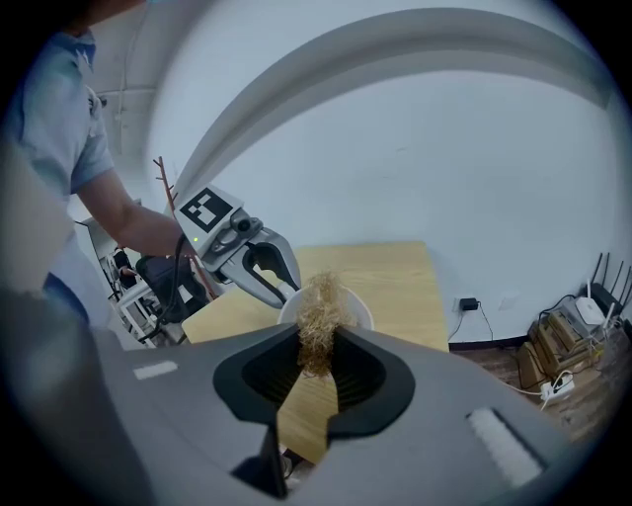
### Is the scrubber @ (317, 326) or is point (341, 253) the farther one from the camera? Use a full sentence.
Of the scrubber @ (317, 326) and point (341, 253), the more remote from the camera is point (341, 253).

### I want the one farther from the camera, point (318, 210) or point (373, 210). Use a full sentence.
Of point (318, 210) and point (373, 210), the one sitting further away is point (318, 210).

### Point (284, 338) is how far from the camera? Measure in inches. Use a full sentence.
From the viewpoint of this photo, point (284, 338) is 3.1 inches away.

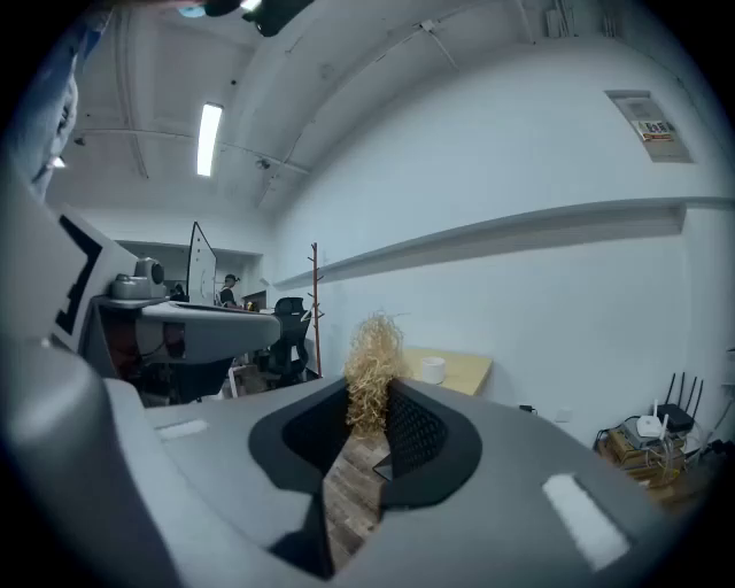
### Is the cup @ (433, 368) or is the scrubber @ (373, 368) the farther one from the camera? Use a full sentence.
Of the cup @ (433, 368) and the scrubber @ (373, 368), the more remote from the camera is the cup.

### I want the one farther from the camera, point (237, 180) or point (284, 355). Use a full sentence.
Of point (237, 180) and point (284, 355), the one sitting further away is point (237, 180).

### Point (314, 148) is how far from the camera? Measure in inches. Use a full sentence.
From the viewpoint of this photo, point (314, 148) is 69.6 inches away.

